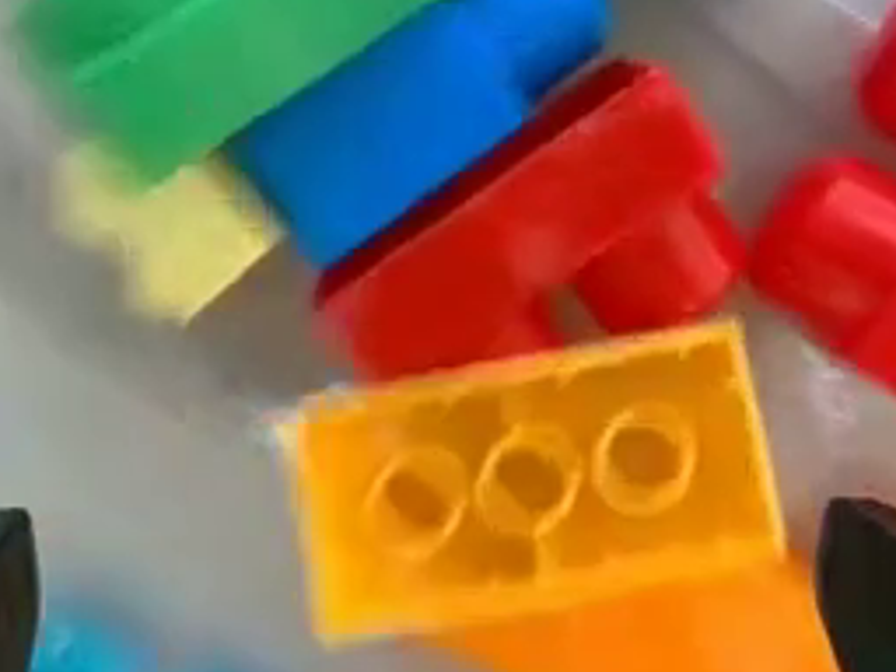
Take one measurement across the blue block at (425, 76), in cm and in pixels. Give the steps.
Actual size ≈ 2.3 cm
Edges: (388, 35), (493, 153)
Apparent size = √((493 - 388)² + (153 - 35)²) = 158 px
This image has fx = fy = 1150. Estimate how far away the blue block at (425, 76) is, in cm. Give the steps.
Distance from the camera = focal length × actual size / apparent size = 1150 × 2.3 / 158 = 16.7 cm
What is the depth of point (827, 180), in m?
0.175
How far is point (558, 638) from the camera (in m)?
0.181
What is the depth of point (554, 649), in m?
0.181
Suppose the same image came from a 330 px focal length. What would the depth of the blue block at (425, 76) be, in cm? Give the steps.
Distance from the camera = focal length × actual size / apparent size = 330 × 2.3 / 158 = 4.8 cm
